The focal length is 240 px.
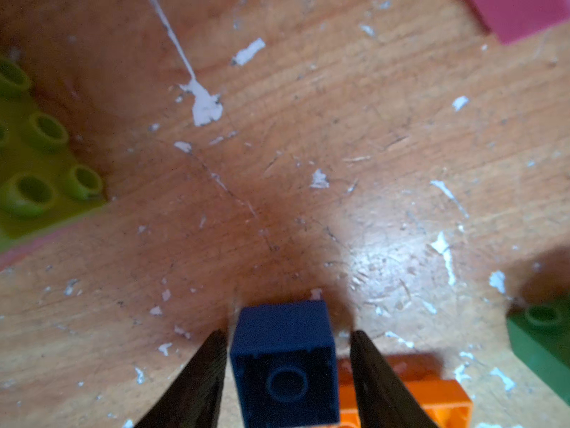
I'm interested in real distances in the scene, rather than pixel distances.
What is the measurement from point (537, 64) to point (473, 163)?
0.032 metres

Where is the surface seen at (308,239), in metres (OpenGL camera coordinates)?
(0.009, -0.009, -0.088)

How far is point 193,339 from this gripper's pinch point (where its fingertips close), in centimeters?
3.8

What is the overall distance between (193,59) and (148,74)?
0.015 metres

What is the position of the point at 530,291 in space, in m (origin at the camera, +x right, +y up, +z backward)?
(0.097, -0.029, -0.094)

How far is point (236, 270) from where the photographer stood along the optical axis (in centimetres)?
9.1

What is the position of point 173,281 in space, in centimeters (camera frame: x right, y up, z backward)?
(-4.3, -2.4, -9.2)

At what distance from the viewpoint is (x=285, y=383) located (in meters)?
0.079

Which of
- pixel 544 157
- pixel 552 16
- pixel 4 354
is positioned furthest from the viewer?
pixel 4 354

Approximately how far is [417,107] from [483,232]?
50 millimetres

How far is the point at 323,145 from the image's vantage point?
0.079 m

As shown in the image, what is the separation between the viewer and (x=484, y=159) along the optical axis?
0.080 m

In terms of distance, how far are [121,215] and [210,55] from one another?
59mm

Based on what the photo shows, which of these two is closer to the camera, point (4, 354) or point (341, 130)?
point (341, 130)

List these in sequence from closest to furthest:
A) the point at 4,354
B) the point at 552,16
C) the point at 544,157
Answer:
the point at 552,16 → the point at 544,157 → the point at 4,354

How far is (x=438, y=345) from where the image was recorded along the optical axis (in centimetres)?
10.1

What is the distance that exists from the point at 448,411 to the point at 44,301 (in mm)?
163

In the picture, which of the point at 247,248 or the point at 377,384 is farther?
the point at 247,248

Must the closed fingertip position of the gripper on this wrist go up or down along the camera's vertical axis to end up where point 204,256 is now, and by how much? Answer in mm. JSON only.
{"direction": "up", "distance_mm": 33}

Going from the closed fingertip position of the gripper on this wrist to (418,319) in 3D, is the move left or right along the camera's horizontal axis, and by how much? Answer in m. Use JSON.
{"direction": "right", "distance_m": 0.053}

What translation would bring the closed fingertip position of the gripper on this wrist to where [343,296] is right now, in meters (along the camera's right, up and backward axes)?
(0.022, 0.018, 0.002)

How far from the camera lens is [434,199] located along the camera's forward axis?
0.084 metres

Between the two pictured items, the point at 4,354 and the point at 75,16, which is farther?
the point at 4,354

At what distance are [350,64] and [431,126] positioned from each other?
0.033m

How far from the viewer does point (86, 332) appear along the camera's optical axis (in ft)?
0.324

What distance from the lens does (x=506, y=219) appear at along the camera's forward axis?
0.086 metres

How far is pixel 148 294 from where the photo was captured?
0.308ft
